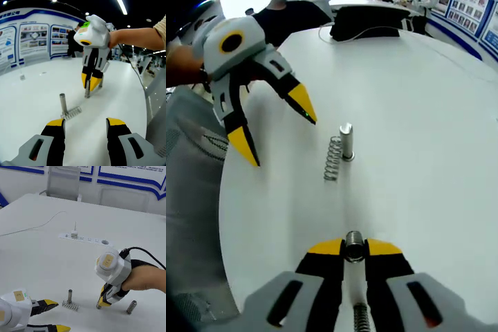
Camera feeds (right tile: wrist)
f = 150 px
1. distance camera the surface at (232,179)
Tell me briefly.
0.188 metres, roughly.
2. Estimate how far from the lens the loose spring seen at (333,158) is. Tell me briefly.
Maybe 0.174 metres.
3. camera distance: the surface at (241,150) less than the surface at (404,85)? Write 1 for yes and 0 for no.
1
